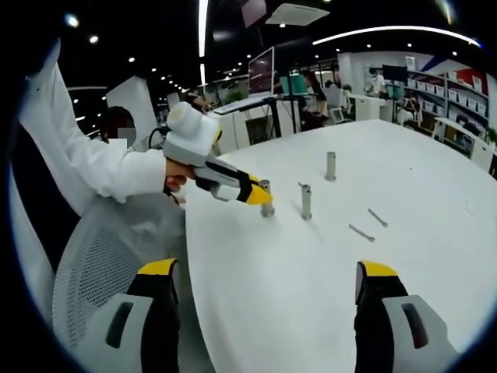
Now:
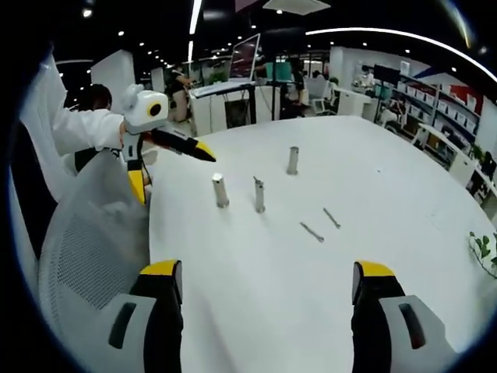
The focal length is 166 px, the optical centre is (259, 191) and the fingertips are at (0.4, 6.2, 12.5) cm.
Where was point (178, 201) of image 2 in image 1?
[218, 215]
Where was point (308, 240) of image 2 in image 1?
[358, 241]
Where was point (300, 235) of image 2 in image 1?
[350, 237]
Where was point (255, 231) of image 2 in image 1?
[305, 237]
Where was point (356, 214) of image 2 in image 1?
[399, 211]
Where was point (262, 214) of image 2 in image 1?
[309, 221]
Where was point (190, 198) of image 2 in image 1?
[231, 210]
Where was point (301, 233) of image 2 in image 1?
[351, 235]
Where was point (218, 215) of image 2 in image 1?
[264, 224]
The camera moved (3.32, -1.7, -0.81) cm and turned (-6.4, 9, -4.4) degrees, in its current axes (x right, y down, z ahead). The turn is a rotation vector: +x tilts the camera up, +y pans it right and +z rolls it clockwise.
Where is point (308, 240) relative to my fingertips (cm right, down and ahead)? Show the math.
Match in image 1: (358, 241)
Lens distortion: too large to triangulate
Depth ≈ 24.7 cm
Right of the camera ≈ 7.7 cm
Down from the camera ≈ 7.8 cm
From the fingertips = (right, down, depth) − fingertips = (7.7, 7.8, 24.7) − (0.4, 6.2, 12.5) = (7.3, 1.6, 12.2) cm
Between the fingers? no
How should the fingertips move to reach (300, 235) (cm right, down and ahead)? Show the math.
Match in image 1: (350, 237)
Lens distortion: too large to triangulate
Depth ≈ 25.6 cm
Right of the camera ≈ 6.5 cm
Down from the camera ≈ 7.2 cm
From the fingertips = (right, down, depth) − fingertips = (6.5, 7.2, 25.6) − (0.4, 6.2, 12.5) = (6.1, 1.0, 13.1) cm
Between the fingers? no
